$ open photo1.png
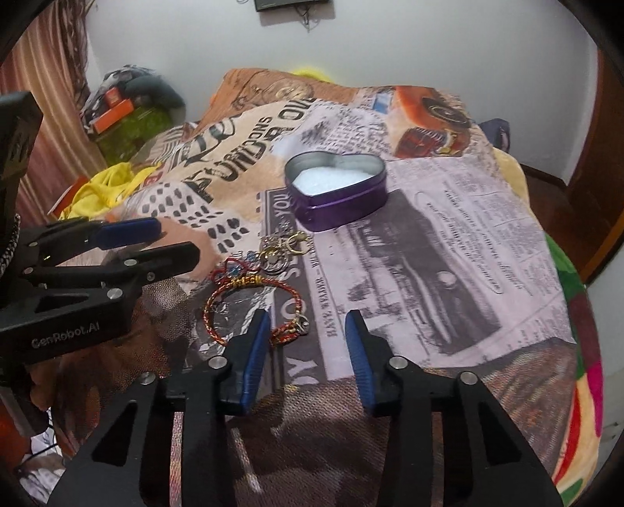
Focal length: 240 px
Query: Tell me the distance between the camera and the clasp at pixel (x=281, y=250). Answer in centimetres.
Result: approximately 18.8 cm
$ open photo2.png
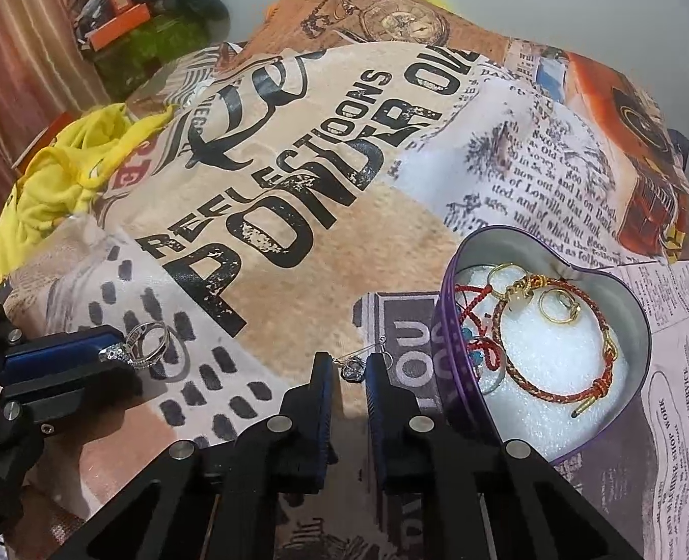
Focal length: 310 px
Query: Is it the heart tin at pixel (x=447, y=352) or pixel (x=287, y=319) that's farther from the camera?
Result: pixel (x=287, y=319)
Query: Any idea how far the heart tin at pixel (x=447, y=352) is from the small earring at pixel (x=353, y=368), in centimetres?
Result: approximately 3.9 cm
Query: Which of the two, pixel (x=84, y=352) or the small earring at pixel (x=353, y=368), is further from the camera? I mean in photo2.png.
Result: the small earring at pixel (x=353, y=368)
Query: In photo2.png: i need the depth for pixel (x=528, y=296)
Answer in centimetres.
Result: approximately 11.7 cm
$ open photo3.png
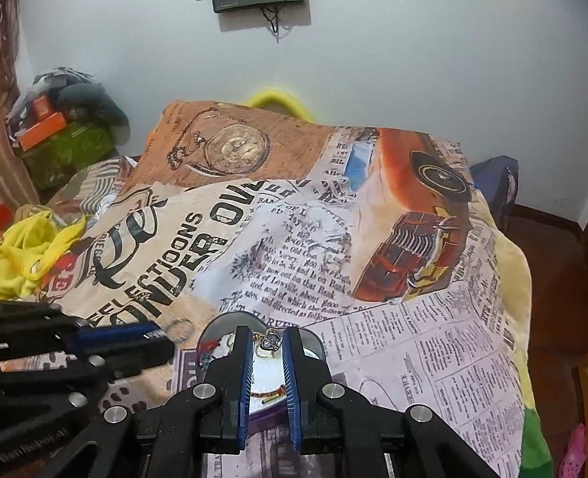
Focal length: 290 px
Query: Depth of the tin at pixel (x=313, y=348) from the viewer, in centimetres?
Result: approximately 20.2 cm
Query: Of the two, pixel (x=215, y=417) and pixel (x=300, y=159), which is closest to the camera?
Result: pixel (x=215, y=417)
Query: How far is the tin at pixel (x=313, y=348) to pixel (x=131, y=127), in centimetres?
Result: approximately 173.5 cm
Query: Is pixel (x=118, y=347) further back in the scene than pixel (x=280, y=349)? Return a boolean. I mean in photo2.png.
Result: false
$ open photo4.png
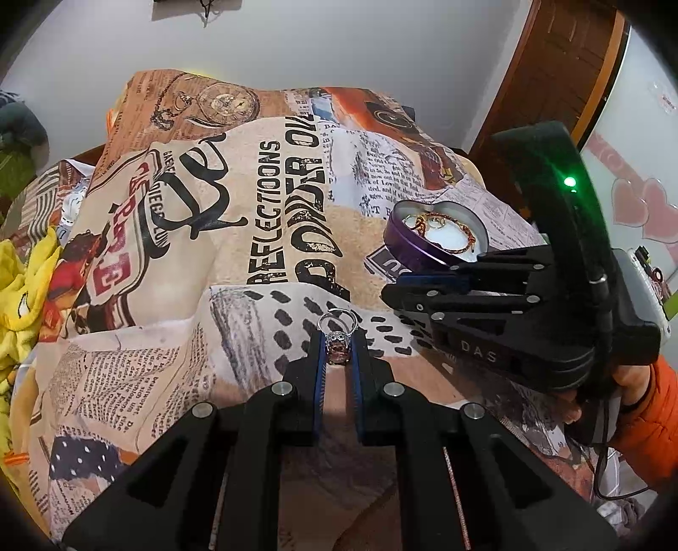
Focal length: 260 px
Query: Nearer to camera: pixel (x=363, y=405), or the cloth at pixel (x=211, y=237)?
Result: pixel (x=363, y=405)
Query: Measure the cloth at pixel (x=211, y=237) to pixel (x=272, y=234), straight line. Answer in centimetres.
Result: approximately 4.7 cm
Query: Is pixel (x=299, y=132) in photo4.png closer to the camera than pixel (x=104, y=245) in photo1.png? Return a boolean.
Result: false
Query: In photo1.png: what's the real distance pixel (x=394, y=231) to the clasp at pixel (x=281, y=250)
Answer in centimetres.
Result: approximately 9.1 cm
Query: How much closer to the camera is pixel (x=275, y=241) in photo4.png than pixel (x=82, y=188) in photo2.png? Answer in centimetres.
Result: 16.0 cm
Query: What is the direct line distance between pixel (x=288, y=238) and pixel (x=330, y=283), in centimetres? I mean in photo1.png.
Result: approximately 6.2 cm
